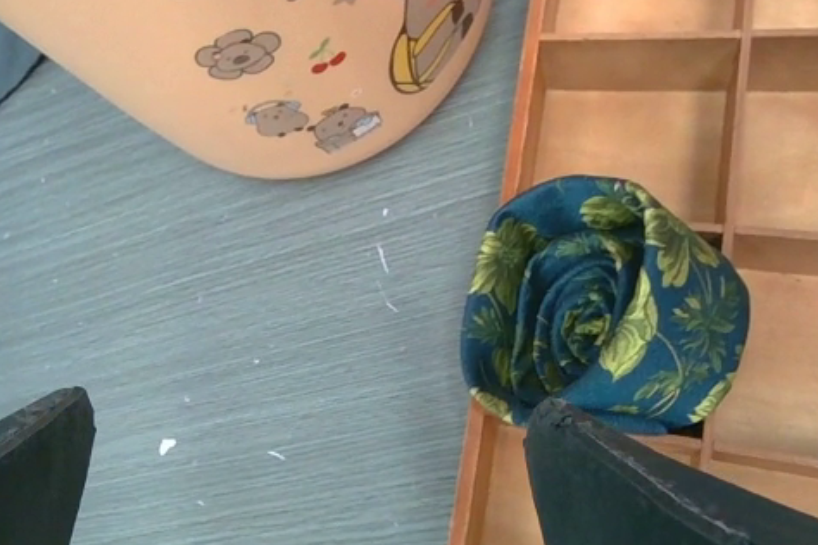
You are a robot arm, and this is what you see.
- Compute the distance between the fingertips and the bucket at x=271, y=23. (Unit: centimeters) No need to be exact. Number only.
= 16
